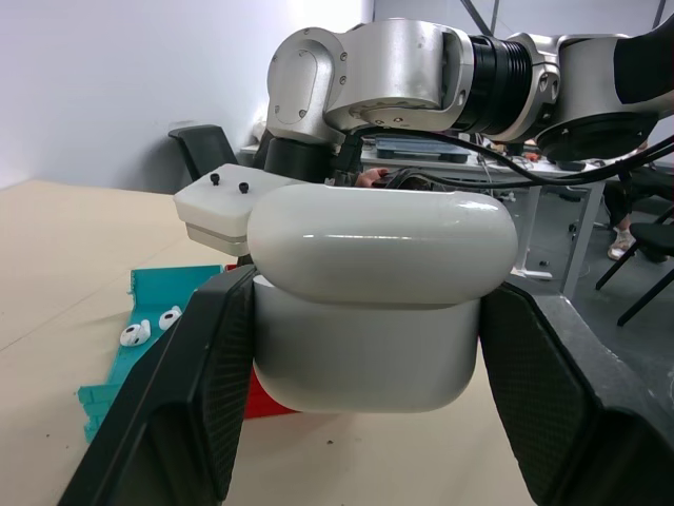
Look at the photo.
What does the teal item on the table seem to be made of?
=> It seems to be made of plastic.
What depth would a depth sensor at the camera report for the white case near (379, 306)? Tell me briefly.
=> Somewhere near 3.2 inches.
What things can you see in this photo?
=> A white rounded case in black gripper jaws, a silver robot arm, a teal item and a red item on a table, two small white earbuds, cables and some chairs.
Camera-to-spot at (476, 207) range? Answer in a sentence.
=> The camera is 3.0 inches from the spot at (476, 207).
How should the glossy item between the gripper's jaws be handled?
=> Hold it firmly but gently, since its smooth, shiny surface could slip or get scratched.
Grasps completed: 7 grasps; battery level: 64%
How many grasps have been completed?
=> 7 grasps have been completed.
